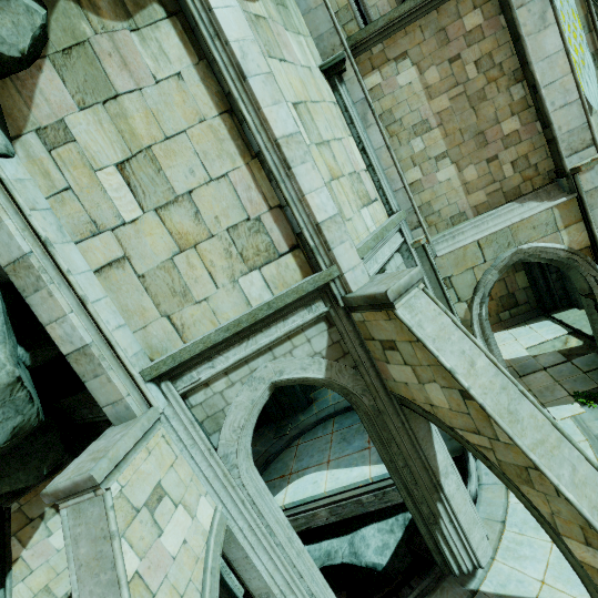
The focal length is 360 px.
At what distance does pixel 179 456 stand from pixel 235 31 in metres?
6.52

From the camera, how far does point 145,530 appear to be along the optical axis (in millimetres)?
4708

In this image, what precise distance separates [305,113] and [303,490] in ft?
38.0

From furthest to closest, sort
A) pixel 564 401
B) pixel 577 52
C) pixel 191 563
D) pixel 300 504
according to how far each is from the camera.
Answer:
pixel 300 504
pixel 564 401
pixel 577 52
pixel 191 563

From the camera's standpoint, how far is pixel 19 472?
6.77 m

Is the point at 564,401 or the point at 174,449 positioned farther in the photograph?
the point at 564,401

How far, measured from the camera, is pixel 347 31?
8336 mm

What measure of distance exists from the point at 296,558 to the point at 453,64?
11.2 metres

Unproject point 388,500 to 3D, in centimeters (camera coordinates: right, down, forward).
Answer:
(279, 620, 1088)

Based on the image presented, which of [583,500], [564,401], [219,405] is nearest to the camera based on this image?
[583,500]

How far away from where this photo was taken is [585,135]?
764 centimetres

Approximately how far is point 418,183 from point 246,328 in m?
6.18

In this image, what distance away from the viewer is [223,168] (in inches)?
226

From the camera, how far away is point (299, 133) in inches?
224

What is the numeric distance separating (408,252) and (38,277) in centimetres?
748

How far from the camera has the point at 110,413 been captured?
5524 mm

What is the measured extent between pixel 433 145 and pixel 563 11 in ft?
12.2

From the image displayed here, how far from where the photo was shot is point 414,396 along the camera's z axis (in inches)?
237

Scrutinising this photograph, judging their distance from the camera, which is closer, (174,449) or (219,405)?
(174,449)

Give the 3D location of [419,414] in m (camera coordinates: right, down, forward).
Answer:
(2.16, 2.04, 6.22)

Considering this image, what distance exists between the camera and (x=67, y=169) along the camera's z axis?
5369mm

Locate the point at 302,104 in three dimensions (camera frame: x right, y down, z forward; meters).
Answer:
(0.08, -3.79, 6.87)

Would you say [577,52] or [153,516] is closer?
[153,516]
